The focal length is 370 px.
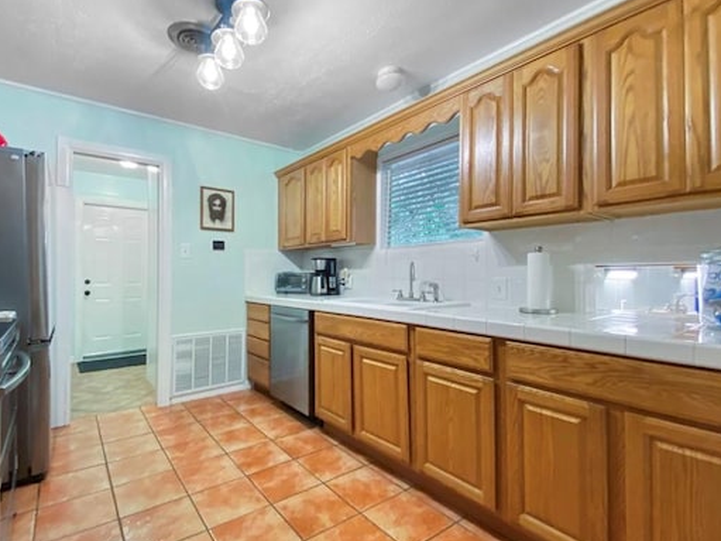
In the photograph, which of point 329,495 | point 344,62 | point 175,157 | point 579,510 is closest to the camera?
point 579,510

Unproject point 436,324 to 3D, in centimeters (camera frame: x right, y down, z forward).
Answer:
(34, 25, 172)

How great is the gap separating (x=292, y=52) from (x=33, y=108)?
186 centimetres

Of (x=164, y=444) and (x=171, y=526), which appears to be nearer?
(x=171, y=526)

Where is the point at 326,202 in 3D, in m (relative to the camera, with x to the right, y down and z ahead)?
(-0.29, -0.54, 3.01)

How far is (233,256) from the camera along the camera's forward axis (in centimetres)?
329

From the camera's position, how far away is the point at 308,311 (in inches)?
99.6

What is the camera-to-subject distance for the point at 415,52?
2.14 m

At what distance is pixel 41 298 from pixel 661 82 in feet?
9.13

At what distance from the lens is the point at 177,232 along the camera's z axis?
2968mm

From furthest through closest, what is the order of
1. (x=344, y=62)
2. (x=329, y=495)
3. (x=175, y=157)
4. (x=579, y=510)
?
(x=175, y=157) > (x=344, y=62) > (x=329, y=495) > (x=579, y=510)

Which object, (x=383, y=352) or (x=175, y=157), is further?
(x=175, y=157)

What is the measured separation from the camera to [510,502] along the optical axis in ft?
4.84

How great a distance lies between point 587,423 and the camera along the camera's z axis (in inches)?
50.3

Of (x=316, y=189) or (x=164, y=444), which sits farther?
(x=316, y=189)

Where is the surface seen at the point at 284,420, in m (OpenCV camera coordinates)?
(-0.57, 1.09, 2.66)

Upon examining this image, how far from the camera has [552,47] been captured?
1708mm

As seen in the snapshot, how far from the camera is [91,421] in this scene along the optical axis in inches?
99.8

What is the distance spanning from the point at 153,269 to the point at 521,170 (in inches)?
111

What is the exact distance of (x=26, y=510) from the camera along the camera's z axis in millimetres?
1547

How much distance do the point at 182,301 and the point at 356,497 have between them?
208cm

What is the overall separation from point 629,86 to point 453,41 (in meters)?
0.91

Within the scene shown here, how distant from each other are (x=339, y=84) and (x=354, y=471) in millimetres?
2356
